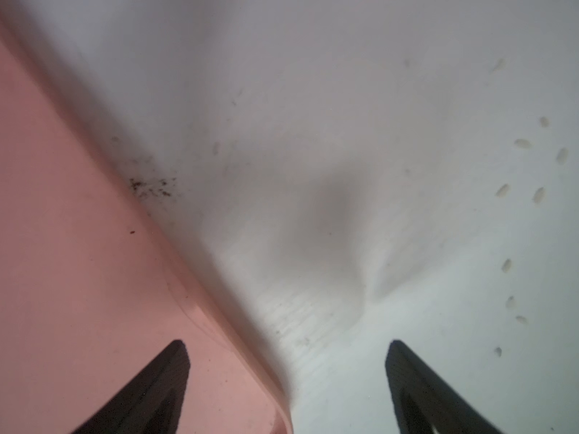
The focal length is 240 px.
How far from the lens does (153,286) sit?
10.9 centimetres

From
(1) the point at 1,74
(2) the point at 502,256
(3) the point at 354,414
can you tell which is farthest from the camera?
(3) the point at 354,414

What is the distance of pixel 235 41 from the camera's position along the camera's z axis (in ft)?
0.295

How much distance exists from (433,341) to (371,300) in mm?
38

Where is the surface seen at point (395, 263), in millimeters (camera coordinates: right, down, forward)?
(48, 20, 112)

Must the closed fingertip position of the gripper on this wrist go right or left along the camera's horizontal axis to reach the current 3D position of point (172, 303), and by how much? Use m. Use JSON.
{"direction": "left", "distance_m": 0.053}

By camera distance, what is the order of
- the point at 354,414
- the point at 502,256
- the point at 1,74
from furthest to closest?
the point at 354,414 → the point at 502,256 → the point at 1,74

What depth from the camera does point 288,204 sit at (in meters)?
0.105

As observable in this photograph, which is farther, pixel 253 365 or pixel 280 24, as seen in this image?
pixel 253 365

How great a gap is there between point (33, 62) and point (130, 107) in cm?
3.7

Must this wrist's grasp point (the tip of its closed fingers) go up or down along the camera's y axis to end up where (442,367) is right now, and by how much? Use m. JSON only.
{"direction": "down", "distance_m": 0.021}

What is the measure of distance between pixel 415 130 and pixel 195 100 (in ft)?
0.288

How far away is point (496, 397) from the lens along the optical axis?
12.9 cm

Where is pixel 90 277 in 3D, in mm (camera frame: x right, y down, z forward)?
(-88, 25, 106)

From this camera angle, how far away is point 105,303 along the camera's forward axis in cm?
10.9

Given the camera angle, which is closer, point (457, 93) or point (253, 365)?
point (457, 93)

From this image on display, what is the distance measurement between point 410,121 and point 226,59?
7.5 centimetres

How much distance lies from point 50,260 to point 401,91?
0.524 ft

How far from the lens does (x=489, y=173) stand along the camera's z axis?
10.1 centimetres

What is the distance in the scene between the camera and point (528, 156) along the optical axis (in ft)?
0.326

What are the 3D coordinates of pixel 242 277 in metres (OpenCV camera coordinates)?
(-0.022, 0.026, 0.113)

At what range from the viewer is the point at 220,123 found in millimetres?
97

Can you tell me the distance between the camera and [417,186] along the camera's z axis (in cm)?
10.3

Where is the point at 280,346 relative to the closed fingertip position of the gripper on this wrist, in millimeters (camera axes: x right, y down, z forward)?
(-4, 10, 26)

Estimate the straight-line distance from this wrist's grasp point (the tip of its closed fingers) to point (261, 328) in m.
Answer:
0.027

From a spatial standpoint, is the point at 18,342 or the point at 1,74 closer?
the point at 1,74

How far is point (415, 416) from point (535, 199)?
9.5 cm
